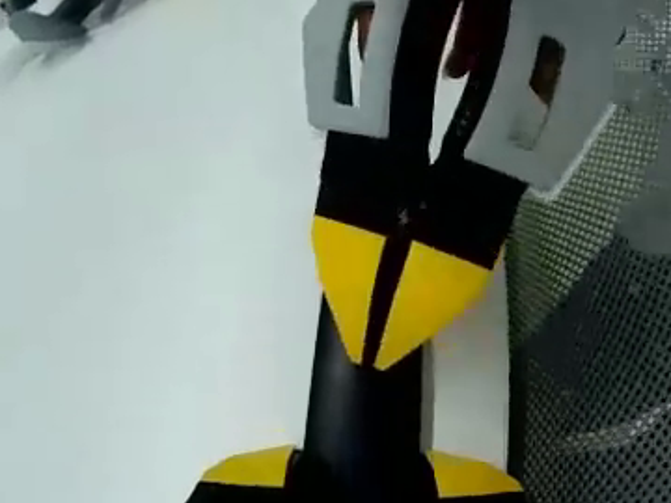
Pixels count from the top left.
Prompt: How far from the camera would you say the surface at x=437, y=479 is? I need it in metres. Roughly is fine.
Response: 0.08m.

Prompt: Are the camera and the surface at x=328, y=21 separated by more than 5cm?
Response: Yes.

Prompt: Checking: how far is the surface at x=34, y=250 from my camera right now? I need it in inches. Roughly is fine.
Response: 7in.

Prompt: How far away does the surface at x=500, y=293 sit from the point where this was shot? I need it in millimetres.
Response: 151mm.

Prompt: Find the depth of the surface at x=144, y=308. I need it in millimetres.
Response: 163mm.

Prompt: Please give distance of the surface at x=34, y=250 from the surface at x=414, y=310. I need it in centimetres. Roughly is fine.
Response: 22cm.

